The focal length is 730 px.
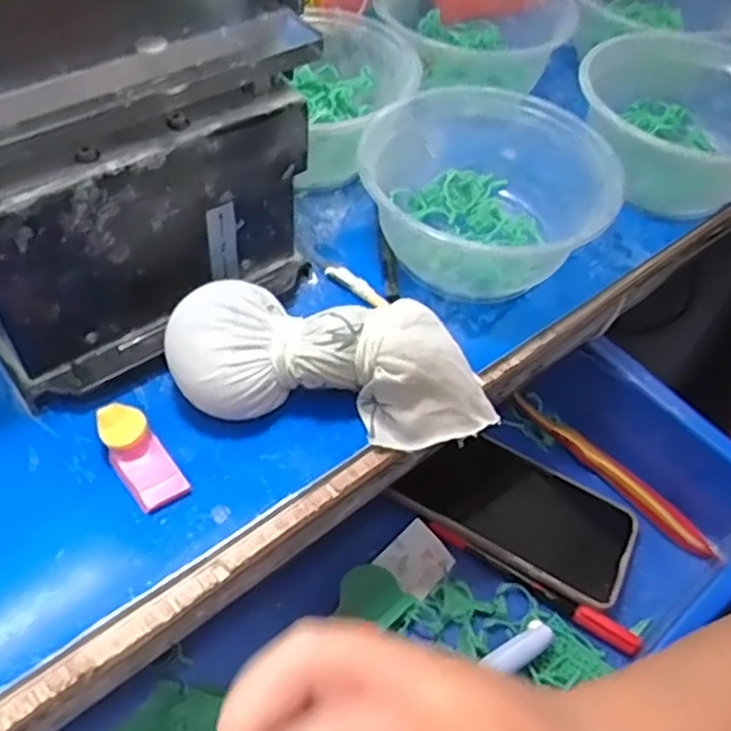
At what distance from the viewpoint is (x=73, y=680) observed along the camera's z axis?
0.885 feet

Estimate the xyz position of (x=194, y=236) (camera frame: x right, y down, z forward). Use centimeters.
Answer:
(-8.0, -6.0, 33.9)

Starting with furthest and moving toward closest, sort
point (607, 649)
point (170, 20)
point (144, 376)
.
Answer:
1. point (607, 649)
2. point (144, 376)
3. point (170, 20)

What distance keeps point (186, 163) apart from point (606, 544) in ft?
1.15

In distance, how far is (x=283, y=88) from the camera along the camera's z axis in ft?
1.07

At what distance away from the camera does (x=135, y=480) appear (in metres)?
0.31

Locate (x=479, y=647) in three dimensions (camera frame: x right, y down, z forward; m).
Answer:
(0.065, 0.160, 0.408)

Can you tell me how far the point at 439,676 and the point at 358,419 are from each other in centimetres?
16.4

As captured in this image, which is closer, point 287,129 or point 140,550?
point 140,550

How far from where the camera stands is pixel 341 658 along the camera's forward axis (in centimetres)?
18.8

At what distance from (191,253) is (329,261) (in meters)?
0.09

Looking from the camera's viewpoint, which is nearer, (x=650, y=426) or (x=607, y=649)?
(x=607, y=649)

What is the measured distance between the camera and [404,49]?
45.8cm

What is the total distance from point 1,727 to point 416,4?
0.52 metres

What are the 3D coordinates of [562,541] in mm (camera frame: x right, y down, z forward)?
(131, 117, 480)

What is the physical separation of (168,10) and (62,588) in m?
0.24

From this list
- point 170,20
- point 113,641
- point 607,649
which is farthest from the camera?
point 607,649

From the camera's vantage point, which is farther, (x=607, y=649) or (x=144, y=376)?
(x=607, y=649)

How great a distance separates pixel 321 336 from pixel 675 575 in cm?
29.6

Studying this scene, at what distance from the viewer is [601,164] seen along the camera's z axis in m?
0.40

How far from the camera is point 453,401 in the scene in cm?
33.4

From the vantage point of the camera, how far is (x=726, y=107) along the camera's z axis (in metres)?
0.48

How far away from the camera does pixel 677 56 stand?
1.623 feet
